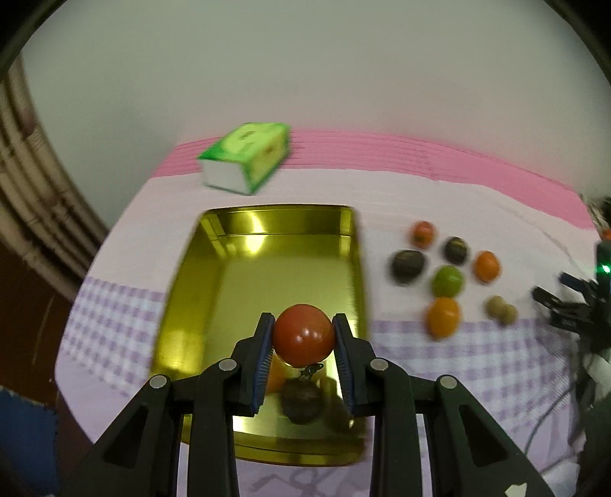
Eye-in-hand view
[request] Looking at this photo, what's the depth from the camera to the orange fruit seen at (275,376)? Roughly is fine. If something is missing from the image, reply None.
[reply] 7 inches
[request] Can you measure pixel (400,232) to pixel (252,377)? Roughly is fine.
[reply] 10 inches
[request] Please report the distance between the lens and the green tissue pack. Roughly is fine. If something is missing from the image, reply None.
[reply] 11 inches
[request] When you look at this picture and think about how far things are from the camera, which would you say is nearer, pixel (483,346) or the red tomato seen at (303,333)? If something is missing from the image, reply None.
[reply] The red tomato seen at (303,333)
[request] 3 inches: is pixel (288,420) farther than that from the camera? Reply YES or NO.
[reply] YES
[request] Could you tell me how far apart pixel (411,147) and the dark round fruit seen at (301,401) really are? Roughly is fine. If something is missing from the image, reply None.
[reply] 18 inches
